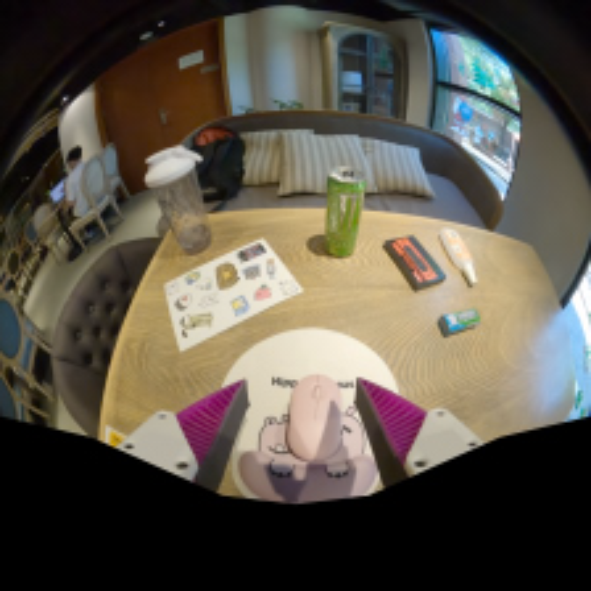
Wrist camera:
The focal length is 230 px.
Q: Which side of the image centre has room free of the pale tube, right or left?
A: left
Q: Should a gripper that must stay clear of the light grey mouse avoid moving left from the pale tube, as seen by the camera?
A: yes
